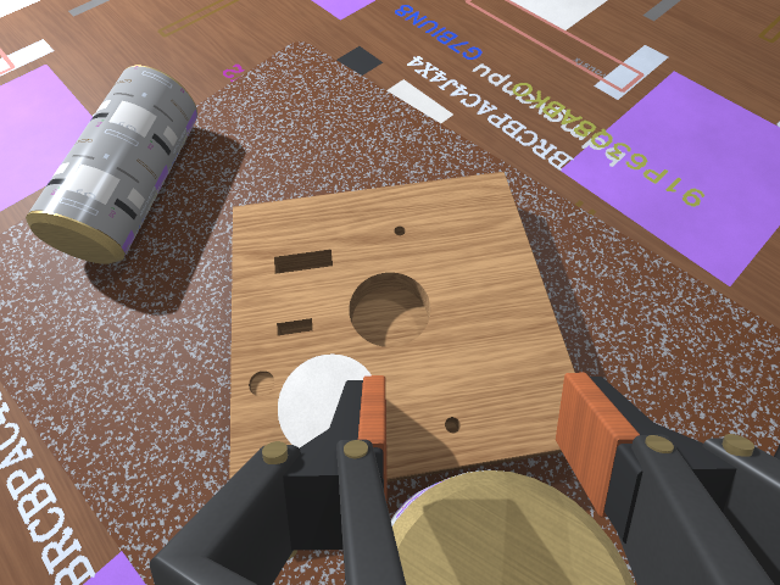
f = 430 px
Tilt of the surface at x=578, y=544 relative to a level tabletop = 0°
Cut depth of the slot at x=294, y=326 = 1 centimeter
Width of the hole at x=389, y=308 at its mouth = 5 centimeters
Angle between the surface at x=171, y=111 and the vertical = 25°
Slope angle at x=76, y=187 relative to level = 15°
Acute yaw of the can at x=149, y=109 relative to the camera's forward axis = 12°
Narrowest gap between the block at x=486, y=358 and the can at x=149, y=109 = 6 centimeters
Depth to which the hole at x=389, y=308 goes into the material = 2 centimeters
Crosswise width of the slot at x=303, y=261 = 1 centimeter
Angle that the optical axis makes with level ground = 64°
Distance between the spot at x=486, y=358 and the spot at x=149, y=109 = 27 centimeters
